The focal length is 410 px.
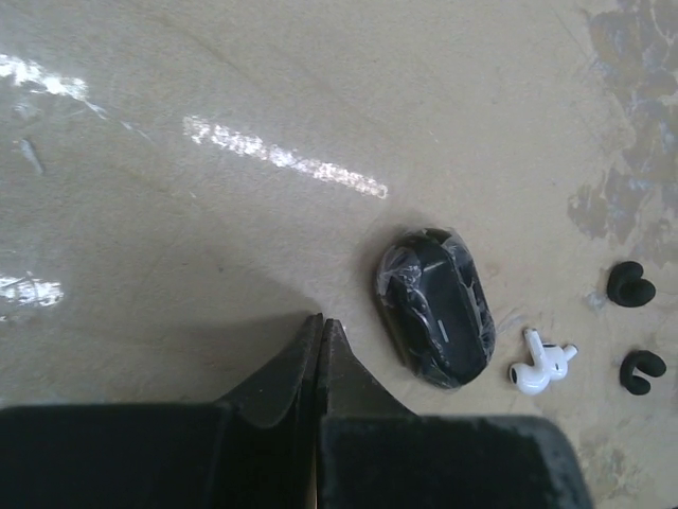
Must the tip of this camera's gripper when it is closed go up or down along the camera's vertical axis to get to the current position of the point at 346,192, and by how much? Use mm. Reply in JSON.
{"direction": "up", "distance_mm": 48}

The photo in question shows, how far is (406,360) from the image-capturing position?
160 mm

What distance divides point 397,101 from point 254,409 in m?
0.123

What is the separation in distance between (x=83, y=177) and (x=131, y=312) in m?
0.041

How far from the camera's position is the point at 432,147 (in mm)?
163

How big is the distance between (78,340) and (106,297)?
0.048 feet

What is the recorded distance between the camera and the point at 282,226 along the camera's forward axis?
14.1 cm

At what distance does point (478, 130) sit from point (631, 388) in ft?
0.631

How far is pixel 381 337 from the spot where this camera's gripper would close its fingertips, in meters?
0.030

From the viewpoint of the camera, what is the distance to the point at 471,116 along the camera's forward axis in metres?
0.169

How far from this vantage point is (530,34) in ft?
0.580

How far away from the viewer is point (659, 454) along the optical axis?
0.289 metres

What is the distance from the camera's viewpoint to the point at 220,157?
128 millimetres

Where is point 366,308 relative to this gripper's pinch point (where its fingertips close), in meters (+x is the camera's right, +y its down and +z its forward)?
(0.016, -0.005, 0.013)

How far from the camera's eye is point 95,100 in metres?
0.112

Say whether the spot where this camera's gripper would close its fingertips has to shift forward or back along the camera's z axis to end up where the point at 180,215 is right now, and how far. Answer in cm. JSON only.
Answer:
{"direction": "back", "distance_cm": 2.2}

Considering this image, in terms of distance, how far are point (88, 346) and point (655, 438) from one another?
13.66 inches

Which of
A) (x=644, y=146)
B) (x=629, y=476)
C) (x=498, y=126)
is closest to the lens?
(x=498, y=126)

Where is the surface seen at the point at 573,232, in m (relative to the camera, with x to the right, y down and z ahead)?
(0.116, -0.013, 0.209)

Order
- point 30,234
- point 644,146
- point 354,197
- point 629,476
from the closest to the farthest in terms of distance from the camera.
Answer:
1. point 30,234
2. point 354,197
3. point 644,146
4. point 629,476

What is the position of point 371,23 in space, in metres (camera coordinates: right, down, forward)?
(0.009, -0.082, 0.144)

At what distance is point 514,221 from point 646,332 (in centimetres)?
14.5

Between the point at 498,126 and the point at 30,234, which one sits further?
the point at 498,126

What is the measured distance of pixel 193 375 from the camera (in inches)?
5.31

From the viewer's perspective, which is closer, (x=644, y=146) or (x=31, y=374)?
(x=31, y=374)

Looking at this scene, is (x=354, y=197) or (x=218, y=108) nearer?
(x=218, y=108)

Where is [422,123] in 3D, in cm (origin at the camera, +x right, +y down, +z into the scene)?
(3.0, -5.2, 15.9)
